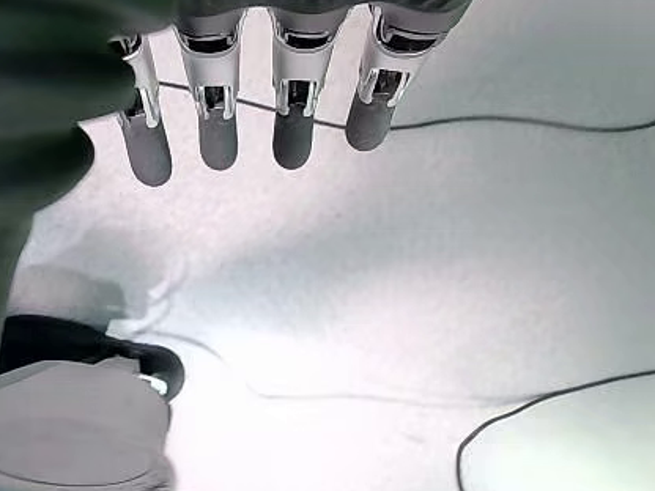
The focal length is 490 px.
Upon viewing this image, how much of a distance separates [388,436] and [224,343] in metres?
0.23

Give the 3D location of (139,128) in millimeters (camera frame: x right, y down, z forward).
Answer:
(-60, -38, 154)

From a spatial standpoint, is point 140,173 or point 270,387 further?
point 270,387

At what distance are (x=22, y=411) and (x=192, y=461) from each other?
0.36 m

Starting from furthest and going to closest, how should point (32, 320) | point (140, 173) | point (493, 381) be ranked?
point (493, 381) > point (32, 320) > point (140, 173)

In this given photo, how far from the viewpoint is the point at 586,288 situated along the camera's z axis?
69.4 centimetres

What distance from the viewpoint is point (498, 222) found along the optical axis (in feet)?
2.19

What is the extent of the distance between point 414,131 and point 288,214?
7.51 inches

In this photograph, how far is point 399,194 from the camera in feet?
2.08

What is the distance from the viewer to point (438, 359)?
624 millimetres

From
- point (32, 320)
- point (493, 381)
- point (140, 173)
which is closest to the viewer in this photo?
point (140, 173)

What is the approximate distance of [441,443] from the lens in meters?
0.61

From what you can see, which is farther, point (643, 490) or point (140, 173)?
point (643, 490)

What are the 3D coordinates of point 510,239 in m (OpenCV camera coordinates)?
(0.225, -0.005, 0.670)

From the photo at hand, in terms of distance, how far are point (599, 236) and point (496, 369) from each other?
222mm

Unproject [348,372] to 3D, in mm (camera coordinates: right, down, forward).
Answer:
(24, 150, 589)

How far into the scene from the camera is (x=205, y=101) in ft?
0.52

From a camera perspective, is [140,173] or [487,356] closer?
[140,173]

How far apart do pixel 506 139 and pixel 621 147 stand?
0.545ft

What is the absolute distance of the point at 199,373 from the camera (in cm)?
53.8

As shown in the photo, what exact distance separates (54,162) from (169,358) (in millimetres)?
479

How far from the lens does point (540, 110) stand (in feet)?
2.31

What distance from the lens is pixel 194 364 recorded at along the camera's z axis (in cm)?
53.7
